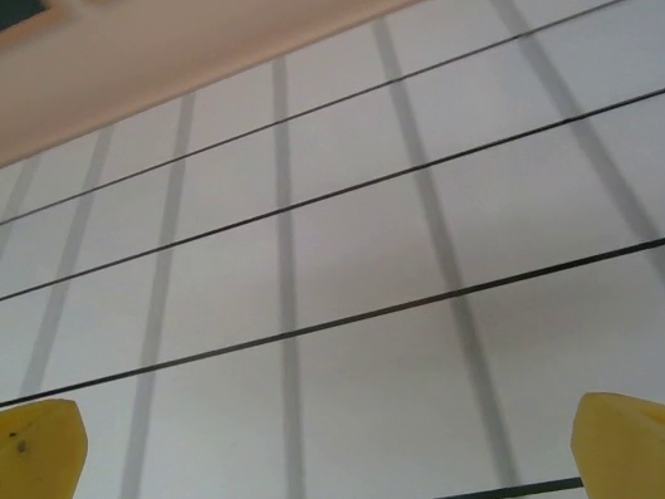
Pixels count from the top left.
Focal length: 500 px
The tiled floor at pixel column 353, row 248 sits 12.4 inches from the camera.
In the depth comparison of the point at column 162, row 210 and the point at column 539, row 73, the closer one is the point at column 539, row 73.
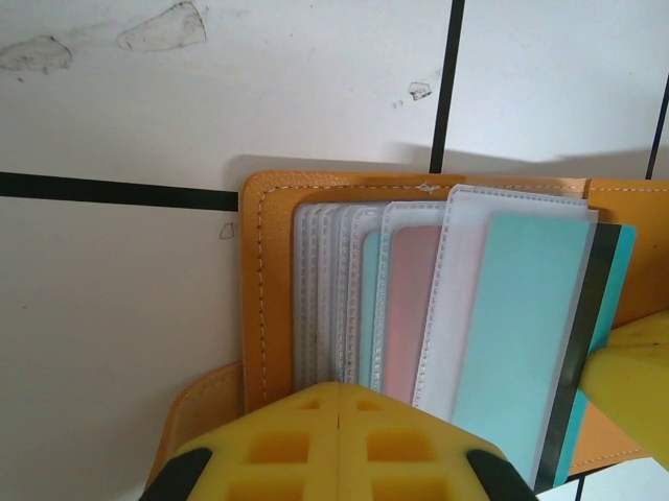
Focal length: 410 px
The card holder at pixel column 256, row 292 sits 3.3 inches from the camera.
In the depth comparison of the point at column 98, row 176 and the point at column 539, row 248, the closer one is the point at column 98, row 176.
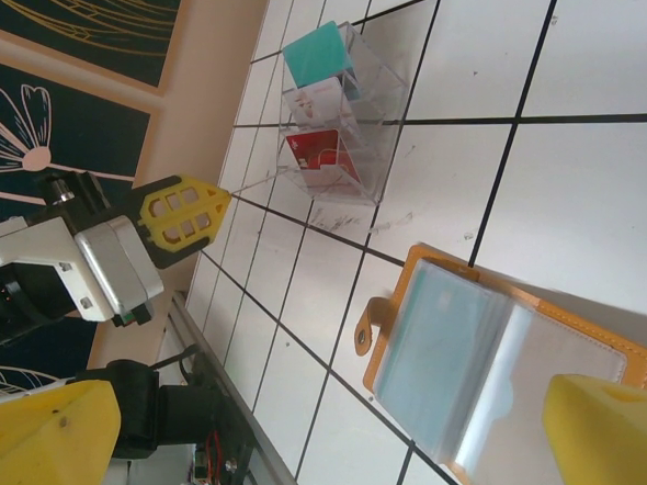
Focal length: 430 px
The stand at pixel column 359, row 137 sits 12.7 inches from the camera.
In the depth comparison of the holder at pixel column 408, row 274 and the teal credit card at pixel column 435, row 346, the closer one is the teal credit card.
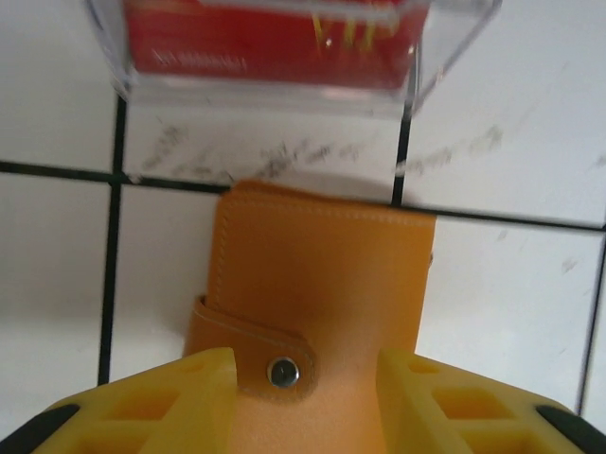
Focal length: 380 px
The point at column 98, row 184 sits 4.8 inches from the camera.
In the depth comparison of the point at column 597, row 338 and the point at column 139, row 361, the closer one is the point at column 139, row 361.
